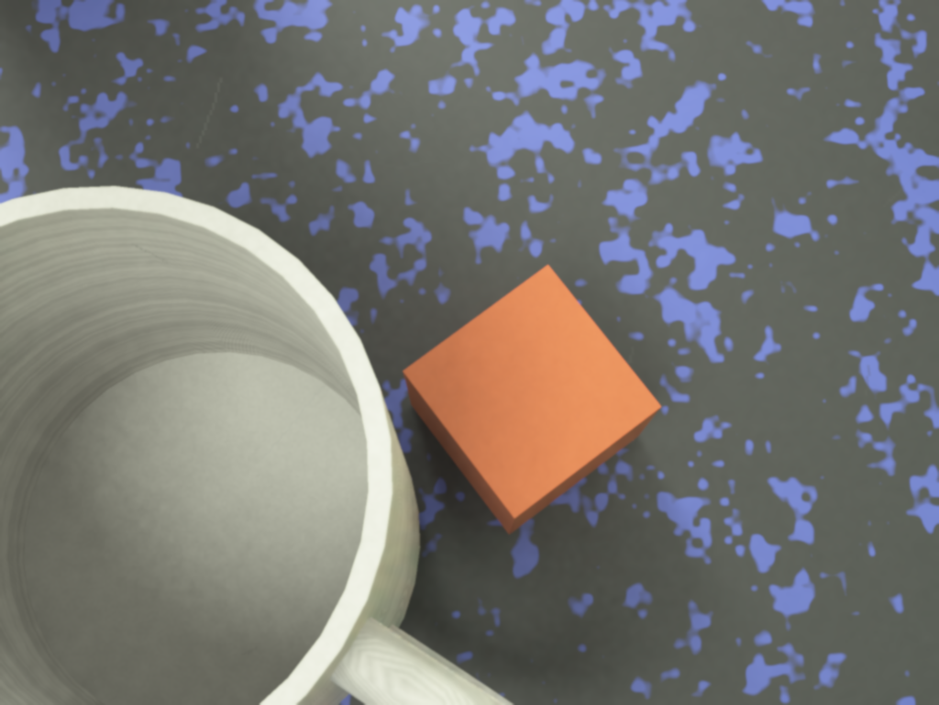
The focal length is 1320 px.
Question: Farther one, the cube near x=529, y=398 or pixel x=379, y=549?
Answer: The cube near x=529, y=398.

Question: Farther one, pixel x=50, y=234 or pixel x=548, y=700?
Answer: Pixel x=548, y=700.

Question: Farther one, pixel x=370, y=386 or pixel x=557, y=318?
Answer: Pixel x=557, y=318.

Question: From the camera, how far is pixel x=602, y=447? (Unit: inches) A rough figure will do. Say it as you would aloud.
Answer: Nine inches.

